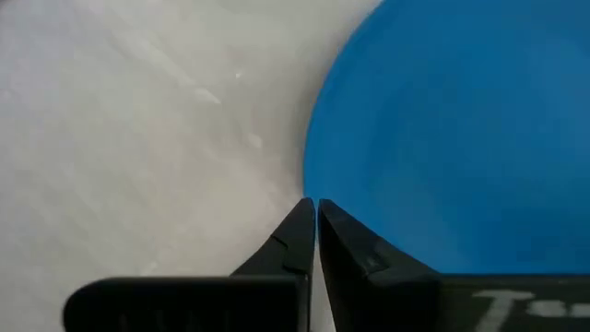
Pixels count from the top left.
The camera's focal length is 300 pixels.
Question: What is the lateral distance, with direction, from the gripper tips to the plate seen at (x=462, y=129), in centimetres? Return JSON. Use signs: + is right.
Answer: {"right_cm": 10.0}

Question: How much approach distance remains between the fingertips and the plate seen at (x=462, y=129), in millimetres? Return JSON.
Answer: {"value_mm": 95}

